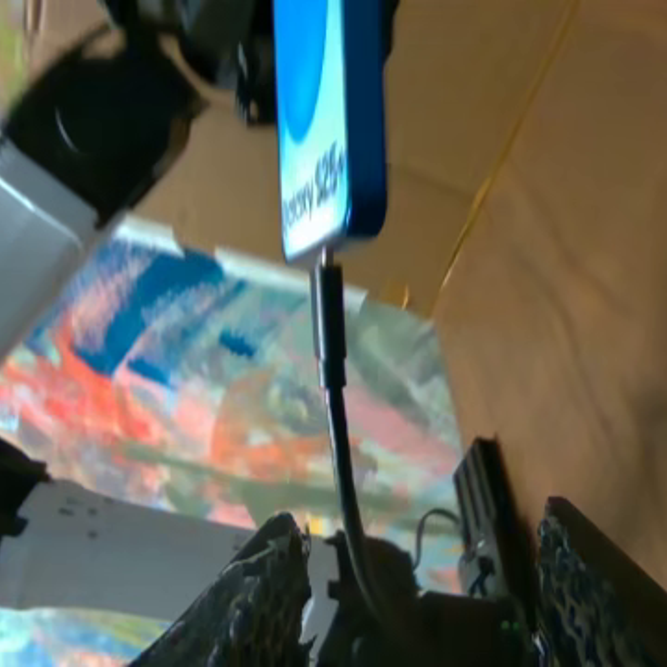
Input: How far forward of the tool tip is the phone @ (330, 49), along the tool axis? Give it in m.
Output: 0.056 m
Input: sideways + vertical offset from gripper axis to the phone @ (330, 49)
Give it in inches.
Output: left by 0.6 in / up by 2.9 in
